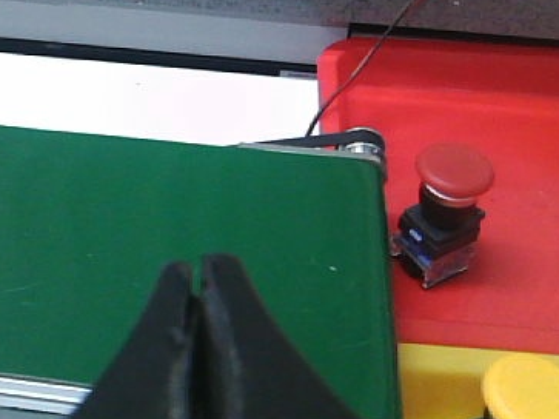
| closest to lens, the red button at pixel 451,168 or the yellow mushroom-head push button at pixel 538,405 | the yellow mushroom-head push button |
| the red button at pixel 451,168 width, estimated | 36 mm |
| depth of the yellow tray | 348 mm |
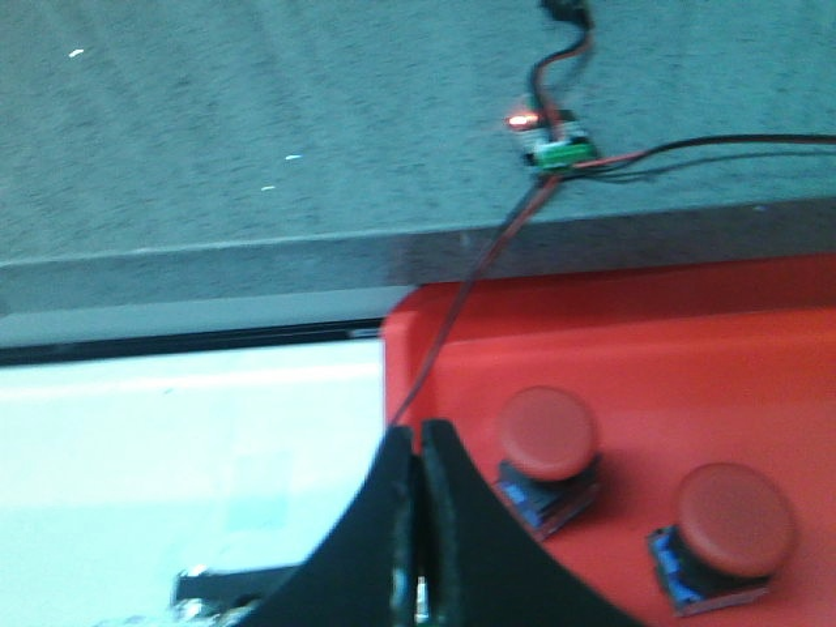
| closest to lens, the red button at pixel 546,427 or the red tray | the red button |
